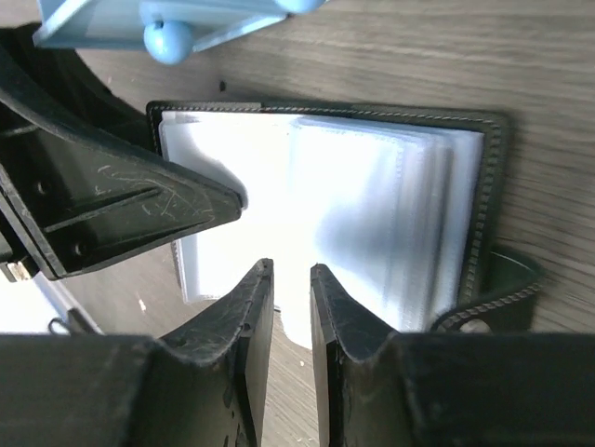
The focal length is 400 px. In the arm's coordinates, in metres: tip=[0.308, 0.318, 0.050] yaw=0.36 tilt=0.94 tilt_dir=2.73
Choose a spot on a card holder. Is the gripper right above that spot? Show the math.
Card holder: at (506, 289)
Going straight down, the gripper lands at: (349, 247)
Offset right in the image ≈ 0.067 m
Offset up in the image ≈ 0.007 m (as if seen from straight overhead; perspective puts the point's pixel below the landing spot)
Image right, in the arm's axes = (cos(yaw), sin(yaw)) = (cos(0.36), sin(0.36)) = (0.936, 0.352)
Image up, in the arm's axes = (-sin(yaw), cos(yaw)) = (-0.352, 0.936)
Move = offset right × image right + offset up × image up = 0.067 × (0.936, 0.352) + 0.007 × (-0.352, 0.936) = (0.060, 0.030) m
New position = tip + move = (0.308, 0.318) + (0.060, 0.030) = (0.368, 0.348) m
Distance to move = √(0.060² + 0.030²) = 0.067 m
Lined up (within 0.02 m)? 0.067 ≥ 0.02, so no
